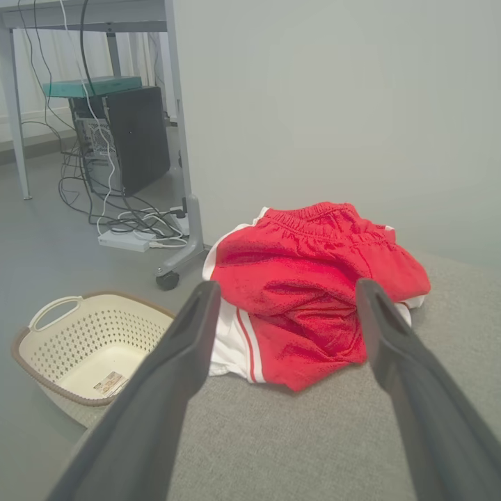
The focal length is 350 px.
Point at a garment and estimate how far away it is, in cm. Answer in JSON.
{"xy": [285, 263], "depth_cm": 31.3}
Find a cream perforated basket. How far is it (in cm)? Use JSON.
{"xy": [81, 353], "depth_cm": 68.6}
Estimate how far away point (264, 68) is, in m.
0.770
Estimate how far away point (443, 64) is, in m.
0.620
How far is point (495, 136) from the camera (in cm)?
63.4
